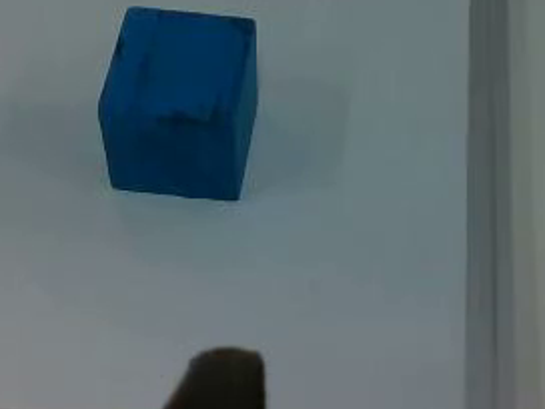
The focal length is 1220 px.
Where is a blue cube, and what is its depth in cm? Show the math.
Location: (181, 91)
Edge pixels: (169, 193), (186, 12)
Apparent size = √((186 - 169)² + (193 - 12)²) = 182 px
Physical size ≈ 6.8 cm
Depth = focal length · physical size / apparent size = 1220 · 6.8 / 182 = 45.6 cm
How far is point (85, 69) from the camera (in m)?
0.502
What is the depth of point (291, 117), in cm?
48.5
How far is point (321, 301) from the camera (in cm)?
43.1
